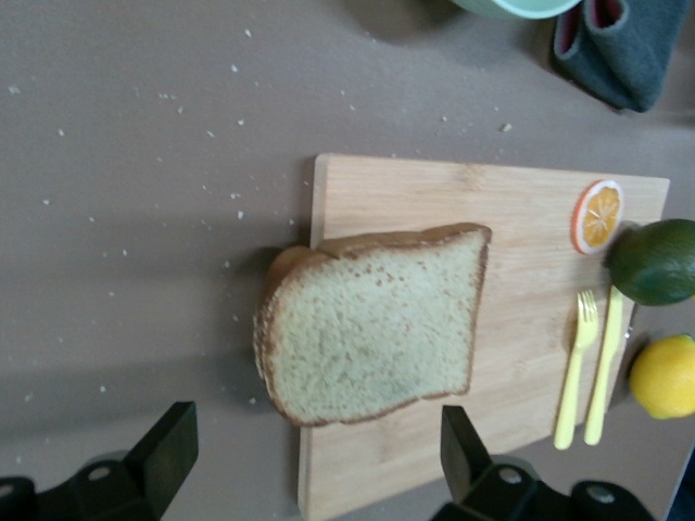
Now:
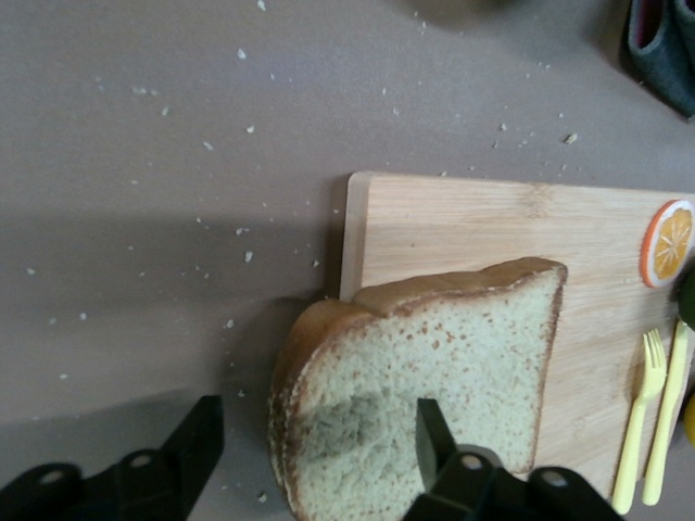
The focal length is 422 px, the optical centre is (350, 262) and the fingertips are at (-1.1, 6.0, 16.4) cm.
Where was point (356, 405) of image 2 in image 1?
[317, 323]
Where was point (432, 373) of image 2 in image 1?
[377, 305]
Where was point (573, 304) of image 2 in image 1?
[508, 263]
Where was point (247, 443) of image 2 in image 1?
[240, 356]
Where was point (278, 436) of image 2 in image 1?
[259, 342]
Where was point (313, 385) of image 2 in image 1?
[283, 304]
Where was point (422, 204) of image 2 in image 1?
[371, 178]
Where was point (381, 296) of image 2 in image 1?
[335, 244]
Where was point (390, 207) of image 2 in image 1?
[345, 180]
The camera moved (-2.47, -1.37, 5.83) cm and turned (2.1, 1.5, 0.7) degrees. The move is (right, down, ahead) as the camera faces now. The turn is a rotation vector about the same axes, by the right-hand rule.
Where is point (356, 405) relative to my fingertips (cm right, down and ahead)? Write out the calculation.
Match in image 1: (317, 323)
Lens distortion: small
Without the rotation = (317, 323) rotated by (-2.1, -1.5, -0.7) degrees = (306, 340)
Disparity in y = 340 − 405 = -65 px
Pixels from centre = 340 − 262 = 78 px
Depth = (focal length × move down − pixels from centre × move ahead) ÷ disparity = (422 × (-1.37) − 78 × 5.83) ÷ (-65) = (-578.14 − 454.74) ÷ (-65) = -1032.88 ÷ (-65) = 15.9 cm
Right of the camera = (x − centre x) × depth ÷ focal length = (356 − 350) × 15.9 ÷ 422 = 0.2 cm
Down from the camera = (y − centre y) × depth ÷ focal length = (405 − 262) × 15.9 ÷ 422 = 5.4 cm
Offset = (right, down, depth) − fingertips = (0.2, 5.4, 15.9) − (-1.1, 6.0, 16.4) = (1.3, -0.6, -0.5) cm
Between the fingers? yes
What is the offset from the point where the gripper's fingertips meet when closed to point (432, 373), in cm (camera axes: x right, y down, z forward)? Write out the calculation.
Match in image 1: (377, 305)
Lens distortion: small
Without the rotation = (377, 305) rotated by (-2.1, -1.5, -0.7) degrees = (367, 320)
Disparity in x = 367 − 432 = -65 px
Pixels from centre = 367 − 350 = 17 px
Depth = (focal length × move right − pixels from centre × move ahead) ÷ disparity = (422 × (-2.47) − 17 × 5.83) ÷ (-65) = (-1042.34 − 99.11) ÷ (-65) = -1141.45 ÷ (-65) = 17.6 cm
Right of the camera = (x − centre x) × depth ÷ focal length = (432 − 350) × 17.6 ÷ 422 = 3.4 cm
Down from the camera = (y − centre y) × depth ÷ focal length = (373 − 262) × 17.6 ÷ 422 = 4.6 cm
Offset = (right, down, depth) − fingertips = (3.4, 4.6, 17.6) − (-1.1, 6.0, 16.4) = (4.5, -1.4, 1.2) cm
Between the fingers? maybe
